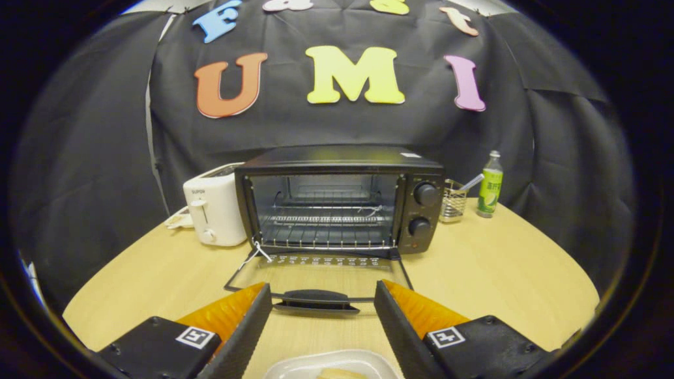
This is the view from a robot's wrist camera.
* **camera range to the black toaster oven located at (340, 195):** 21.4 in.
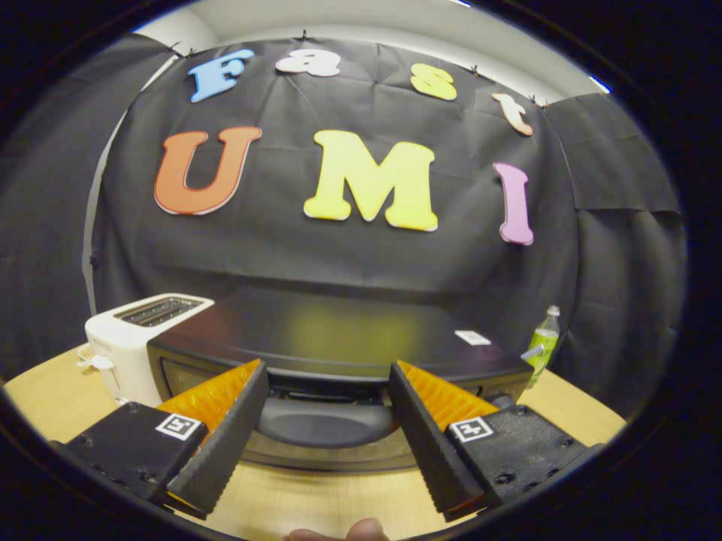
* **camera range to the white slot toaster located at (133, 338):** 5.7 in.
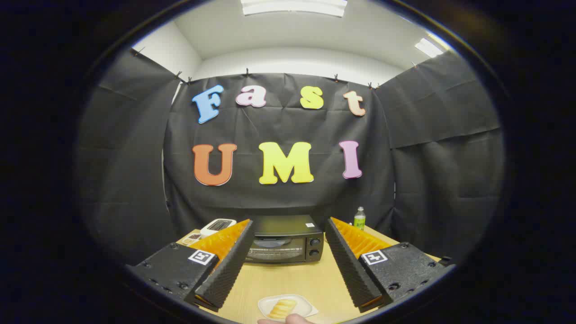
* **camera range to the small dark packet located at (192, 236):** 21.8 in.
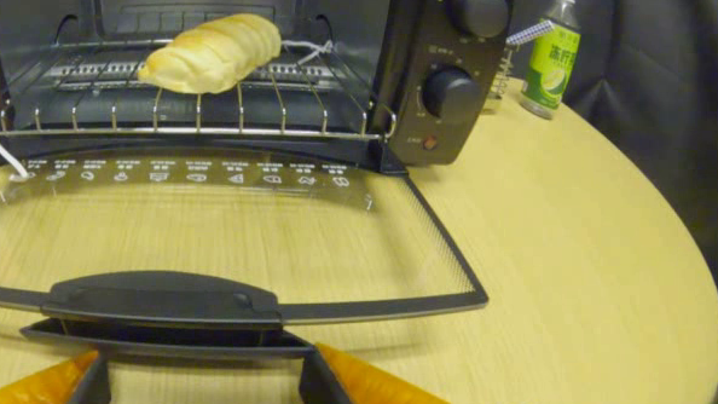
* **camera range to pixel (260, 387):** 5.3 in.
